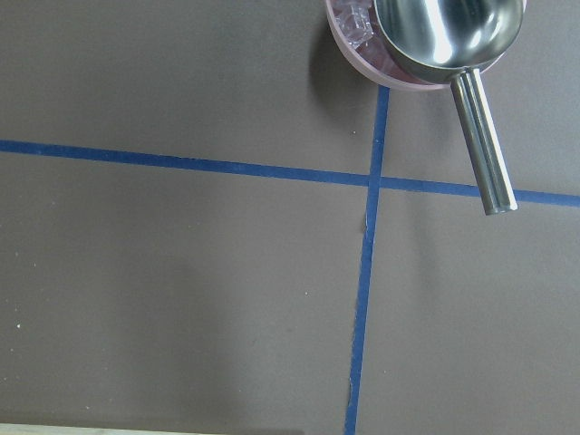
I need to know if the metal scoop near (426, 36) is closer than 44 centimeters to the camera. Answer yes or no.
Yes.

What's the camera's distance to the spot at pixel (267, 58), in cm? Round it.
36 centimeters.

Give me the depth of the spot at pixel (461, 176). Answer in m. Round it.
0.38 meters.

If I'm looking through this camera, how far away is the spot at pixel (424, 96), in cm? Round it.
37 centimeters.

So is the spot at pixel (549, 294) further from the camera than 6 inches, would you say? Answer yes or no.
Yes.

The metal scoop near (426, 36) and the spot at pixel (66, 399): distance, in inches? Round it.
16 inches.

